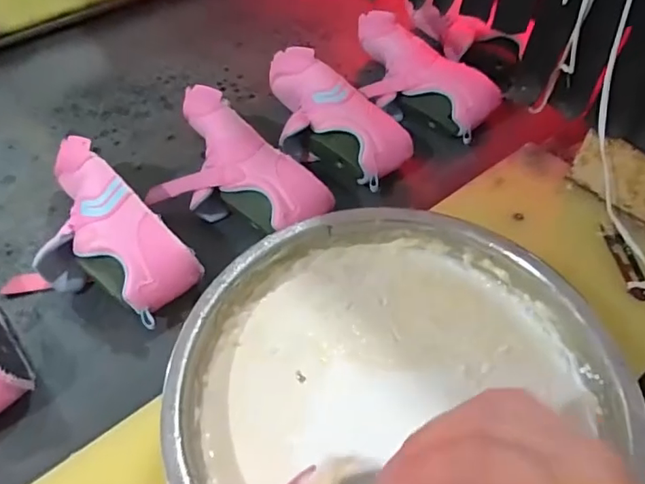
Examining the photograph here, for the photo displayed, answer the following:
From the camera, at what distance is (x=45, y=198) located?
697 millimetres

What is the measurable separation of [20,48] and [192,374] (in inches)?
30.40

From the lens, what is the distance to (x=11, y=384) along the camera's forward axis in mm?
484

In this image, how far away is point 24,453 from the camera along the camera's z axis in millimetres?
490

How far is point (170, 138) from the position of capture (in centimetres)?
77.9

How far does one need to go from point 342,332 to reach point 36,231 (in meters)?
0.453

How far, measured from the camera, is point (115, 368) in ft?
1.761

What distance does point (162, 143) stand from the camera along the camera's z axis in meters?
0.769

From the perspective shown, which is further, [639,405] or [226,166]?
[226,166]

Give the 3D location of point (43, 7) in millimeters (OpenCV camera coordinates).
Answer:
(-522, -438, 968)

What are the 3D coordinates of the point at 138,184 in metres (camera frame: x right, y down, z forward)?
(-0.250, -0.078, 0.701)

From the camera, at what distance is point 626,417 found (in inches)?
14.68

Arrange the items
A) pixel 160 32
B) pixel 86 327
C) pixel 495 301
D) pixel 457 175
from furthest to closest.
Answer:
pixel 160 32
pixel 457 175
pixel 86 327
pixel 495 301

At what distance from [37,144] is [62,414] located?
0.430m

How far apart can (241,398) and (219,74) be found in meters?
0.626

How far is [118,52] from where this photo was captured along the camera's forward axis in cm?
90.8

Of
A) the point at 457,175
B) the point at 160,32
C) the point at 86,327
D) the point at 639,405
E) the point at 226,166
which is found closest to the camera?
the point at 639,405

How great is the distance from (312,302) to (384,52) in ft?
1.701

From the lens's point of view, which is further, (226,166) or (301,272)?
(226,166)

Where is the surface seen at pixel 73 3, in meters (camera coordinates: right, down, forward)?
(-0.469, -0.449, 0.974)

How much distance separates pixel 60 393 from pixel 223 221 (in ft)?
0.892

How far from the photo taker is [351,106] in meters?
0.709

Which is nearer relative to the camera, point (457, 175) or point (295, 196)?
point (295, 196)
